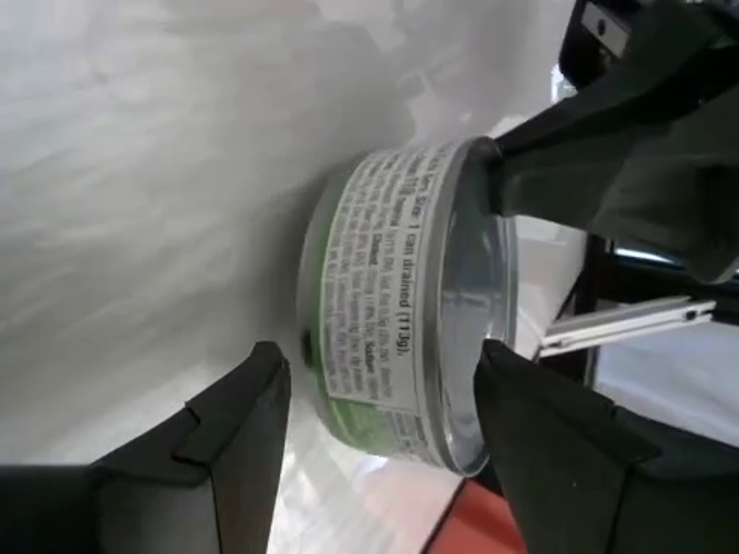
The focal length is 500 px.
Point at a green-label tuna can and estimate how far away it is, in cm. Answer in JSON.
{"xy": [410, 259], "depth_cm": 10.7}
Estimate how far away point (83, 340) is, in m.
0.090
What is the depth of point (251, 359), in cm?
9.6
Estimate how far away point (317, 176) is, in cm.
13.4
